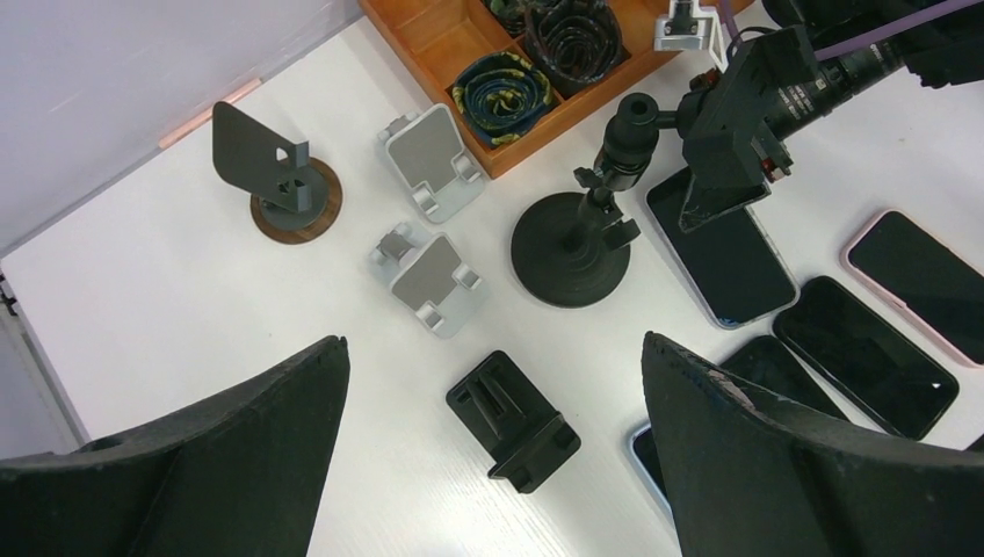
Question: left or right: which way does the phone stand at (291, 185) go to reach the dark phone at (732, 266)? Answer in JSON.
Answer: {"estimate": "right"}

Question: Assess: does a 120 millimeters forward motion of the gripper take the fingertips past the dark phone? Answer in JSON.
Answer: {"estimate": false}

